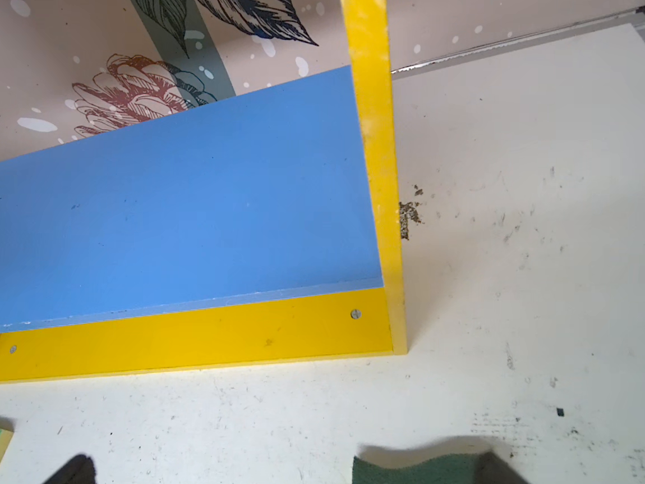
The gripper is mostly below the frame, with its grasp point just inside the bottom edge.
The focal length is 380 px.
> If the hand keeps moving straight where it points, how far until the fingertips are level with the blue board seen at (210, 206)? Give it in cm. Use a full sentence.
The approach-axis offset between the TCP and the blue board seen at (210, 206) is 22.3 cm.
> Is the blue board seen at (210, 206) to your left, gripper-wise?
Yes
